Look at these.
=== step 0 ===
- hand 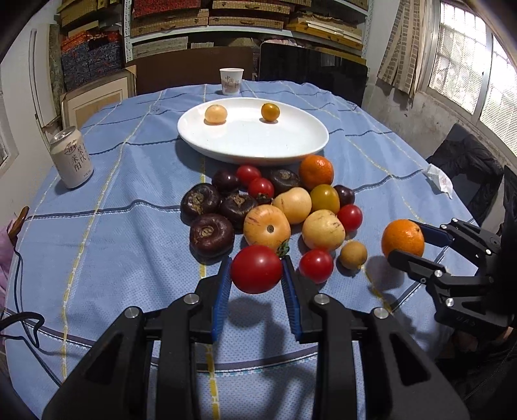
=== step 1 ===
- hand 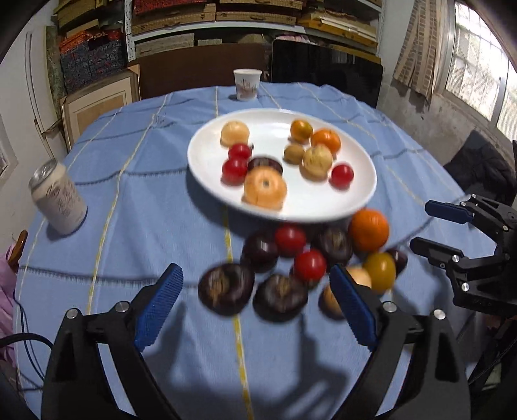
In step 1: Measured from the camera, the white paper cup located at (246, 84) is 0.423m away.
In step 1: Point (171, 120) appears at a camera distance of 0.371m.
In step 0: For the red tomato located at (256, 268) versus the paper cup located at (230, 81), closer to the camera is the red tomato.
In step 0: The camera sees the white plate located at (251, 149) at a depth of 0.294m.
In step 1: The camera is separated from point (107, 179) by 0.246m.
